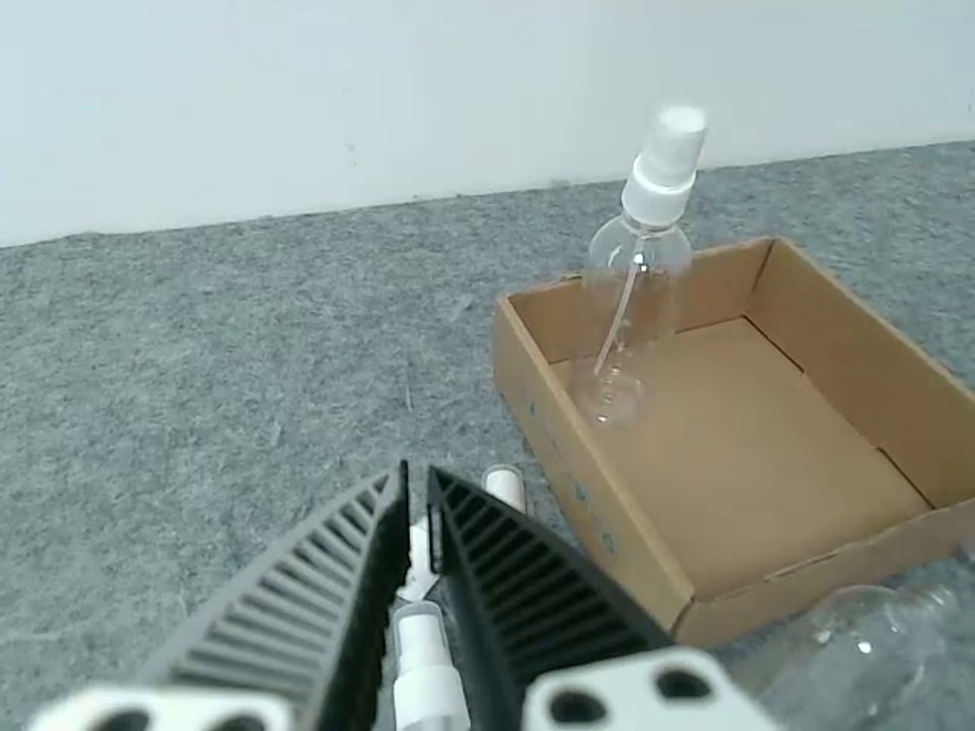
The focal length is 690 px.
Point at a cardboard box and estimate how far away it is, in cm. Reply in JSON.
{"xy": [585, 451], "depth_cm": 24.2}
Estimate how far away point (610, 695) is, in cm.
7.2
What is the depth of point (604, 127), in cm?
44.3
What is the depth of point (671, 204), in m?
0.23
